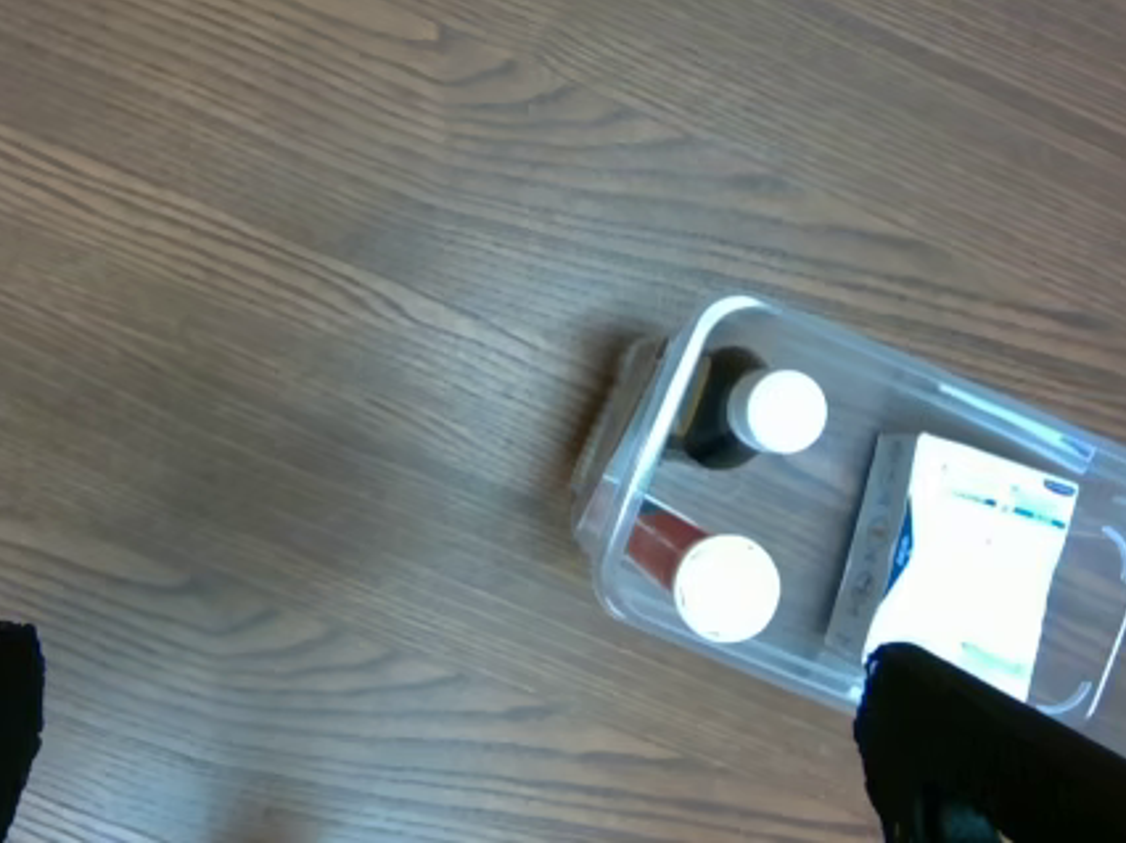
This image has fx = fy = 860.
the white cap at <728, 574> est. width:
1.3 inches.
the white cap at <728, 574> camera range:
10.8 inches.
